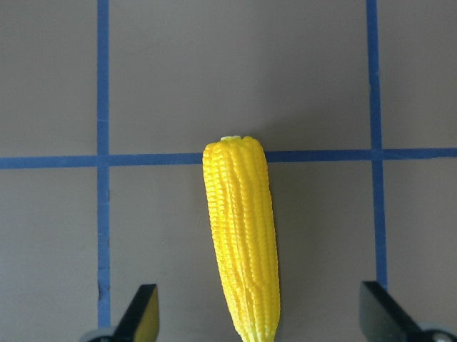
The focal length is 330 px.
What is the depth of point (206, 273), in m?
0.289
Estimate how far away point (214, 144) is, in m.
0.255
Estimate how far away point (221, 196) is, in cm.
24.8
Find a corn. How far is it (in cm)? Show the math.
Pixel: (235, 172)
Opposite edges: (214, 243), (274, 236)
Size in the image = √((274 − 214)² + (243 − 236)²) = 60 px
Physical size ≈ 4.7 cm
Distance from the camera = focal length × physical size / size in the image = 330 × 4.7 / 60 = 25.9 cm
